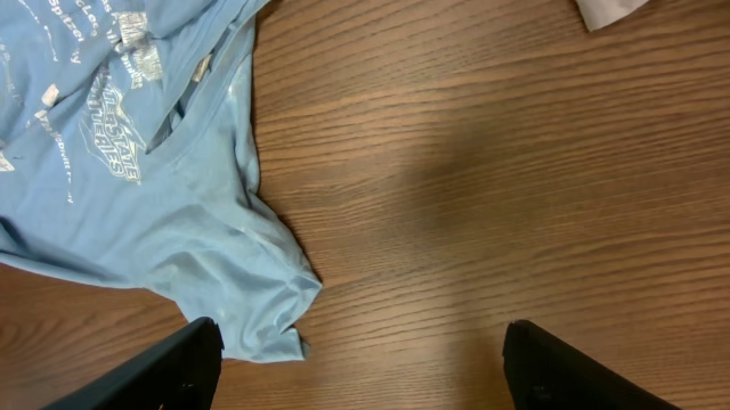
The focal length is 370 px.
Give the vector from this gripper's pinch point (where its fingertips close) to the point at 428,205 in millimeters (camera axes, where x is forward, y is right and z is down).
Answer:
(236, 60, -33)

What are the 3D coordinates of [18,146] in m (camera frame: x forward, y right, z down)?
(0.383, -0.359, -0.060)

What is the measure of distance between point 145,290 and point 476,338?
35.4 cm

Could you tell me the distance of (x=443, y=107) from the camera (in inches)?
12.14

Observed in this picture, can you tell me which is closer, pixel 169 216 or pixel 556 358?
pixel 556 358

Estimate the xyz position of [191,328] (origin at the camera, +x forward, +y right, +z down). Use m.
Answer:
(0.083, -0.039, 0.028)

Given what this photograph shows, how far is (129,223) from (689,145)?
51.3 centimetres

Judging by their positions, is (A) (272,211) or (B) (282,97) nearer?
(B) (282,97)

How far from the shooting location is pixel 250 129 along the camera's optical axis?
0.339 m

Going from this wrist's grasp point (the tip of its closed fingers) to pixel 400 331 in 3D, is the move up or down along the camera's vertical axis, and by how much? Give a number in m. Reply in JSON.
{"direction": "down", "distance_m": 0.093}

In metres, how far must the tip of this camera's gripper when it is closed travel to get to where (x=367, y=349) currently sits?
0.306

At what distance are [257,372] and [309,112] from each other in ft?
0.951

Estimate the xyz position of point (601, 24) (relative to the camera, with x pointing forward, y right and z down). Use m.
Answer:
(0.258, 0.169, -0.126)

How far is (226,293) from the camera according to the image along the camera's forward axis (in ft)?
1.269

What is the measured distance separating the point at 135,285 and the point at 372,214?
0.912ft

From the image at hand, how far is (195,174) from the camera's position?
1.178 ft

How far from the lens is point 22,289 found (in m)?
0.434

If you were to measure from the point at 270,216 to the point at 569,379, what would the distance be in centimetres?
31.7

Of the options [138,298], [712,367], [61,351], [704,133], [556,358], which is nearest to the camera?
[556,358]

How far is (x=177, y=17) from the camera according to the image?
324mm

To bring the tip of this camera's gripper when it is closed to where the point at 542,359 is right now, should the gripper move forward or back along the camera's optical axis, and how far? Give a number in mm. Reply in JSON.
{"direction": "back", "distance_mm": 19}

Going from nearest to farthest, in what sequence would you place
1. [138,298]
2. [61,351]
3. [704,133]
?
[704,133] < [138,298] < [61,351]

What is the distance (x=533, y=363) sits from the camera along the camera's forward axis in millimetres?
79

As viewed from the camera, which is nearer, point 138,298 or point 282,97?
point 282,97

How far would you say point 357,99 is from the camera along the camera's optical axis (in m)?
0.318

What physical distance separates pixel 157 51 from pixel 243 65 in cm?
8.4

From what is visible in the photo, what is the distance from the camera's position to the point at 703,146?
284 mm
